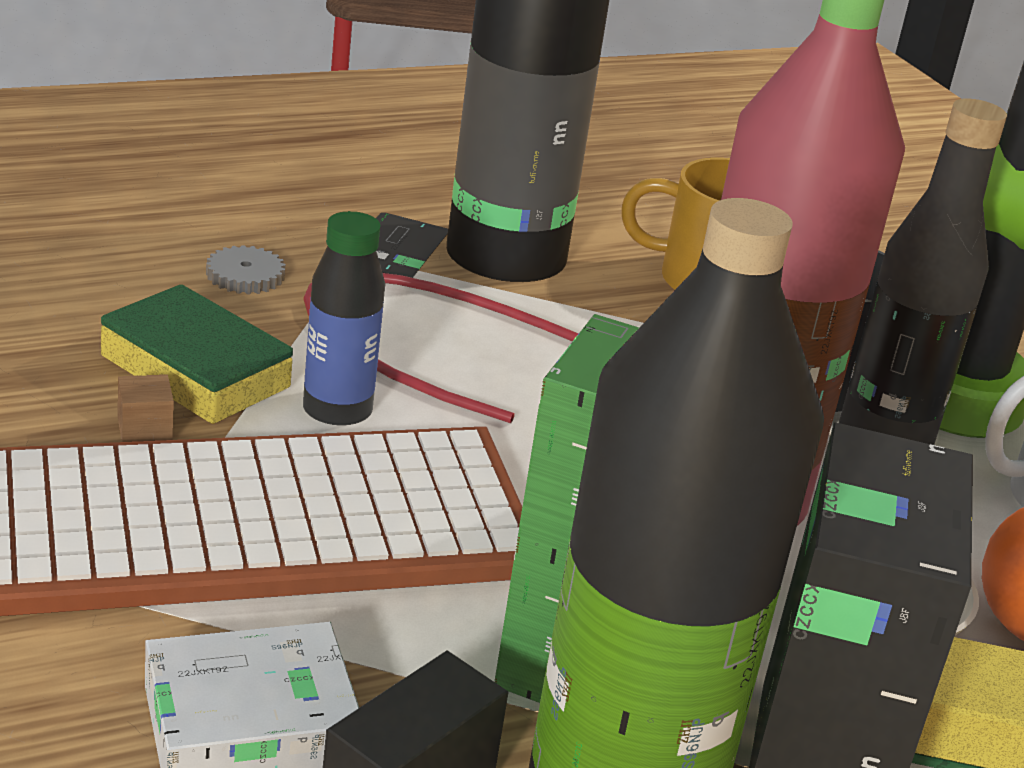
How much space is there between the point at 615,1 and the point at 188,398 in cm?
344.0

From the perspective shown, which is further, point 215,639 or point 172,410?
point 172,410

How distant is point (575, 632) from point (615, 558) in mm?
49

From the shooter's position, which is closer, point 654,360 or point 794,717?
point 654,360

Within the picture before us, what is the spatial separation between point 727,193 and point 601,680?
1.056 ft

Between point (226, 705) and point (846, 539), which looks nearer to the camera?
point (846, 539)

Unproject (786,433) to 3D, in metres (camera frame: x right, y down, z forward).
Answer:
(0.101, 0.018, 0.643)

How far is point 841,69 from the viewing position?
2.858 ft

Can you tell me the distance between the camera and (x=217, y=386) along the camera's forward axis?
100.9cm

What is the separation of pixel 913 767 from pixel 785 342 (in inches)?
12.07

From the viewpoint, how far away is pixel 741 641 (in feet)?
2.268

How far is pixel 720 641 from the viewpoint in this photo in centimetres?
68.4

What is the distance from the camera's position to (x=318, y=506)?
0.941 metres

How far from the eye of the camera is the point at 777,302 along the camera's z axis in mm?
639

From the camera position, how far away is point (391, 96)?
1468mm

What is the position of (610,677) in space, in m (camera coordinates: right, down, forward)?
(0.040, 0.118, 0.699)

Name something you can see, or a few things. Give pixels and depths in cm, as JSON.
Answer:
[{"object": "cube", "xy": [145, 408], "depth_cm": 98.7}, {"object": "sponge", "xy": [197, 352], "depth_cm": 103.4}]

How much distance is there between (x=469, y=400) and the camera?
106.9 cm
